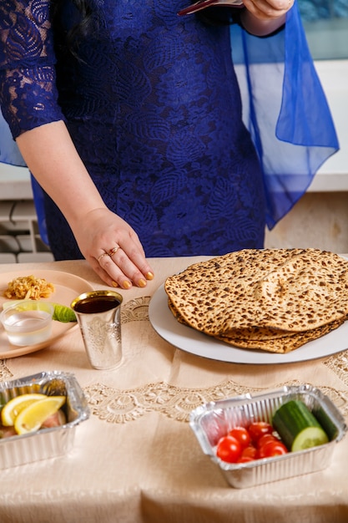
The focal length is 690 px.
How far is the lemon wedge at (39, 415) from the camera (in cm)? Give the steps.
Edges: (19, 435), (64, 396)
Real span ≈ 8.2 cm
Span in pixels = √((64 - 19)² + (435 - 396)²) = 60 px
Depth = focal length × real span / span in pixels = 690 × 8.2 / 60 = 94.3 cm
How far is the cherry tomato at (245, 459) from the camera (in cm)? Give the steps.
Edges: (237, 461), (253, 460)
Real span ≈ 2.0 cm
Span in pixels = √((253 - 237)² + (461 - 460)²) = 16 px
Depth = focal length × real span / span in pixels = 690 × 2.0 / 16 = 86.2 cm
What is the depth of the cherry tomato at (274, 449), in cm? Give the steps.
Edges: (258, 452), (286, 448)
Real span ≈ 3.5 cm
Span in pixels = √((286 - 258)² + (452 - 448)²) = 28 px
Depth = focal length × real span / span in pixels = 690 × 3.5 / 28 = 86.2 cm
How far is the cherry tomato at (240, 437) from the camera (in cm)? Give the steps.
Edges: (233, 428), (250, 443)
Real span ≈ 3.0 cm
Span in pixels = √((250 - 233)² + (443 - 428)²) = 23 px
Depth = focal length × real span / span in pixels = 690 × 3.0 / 23 = 90.0 cm
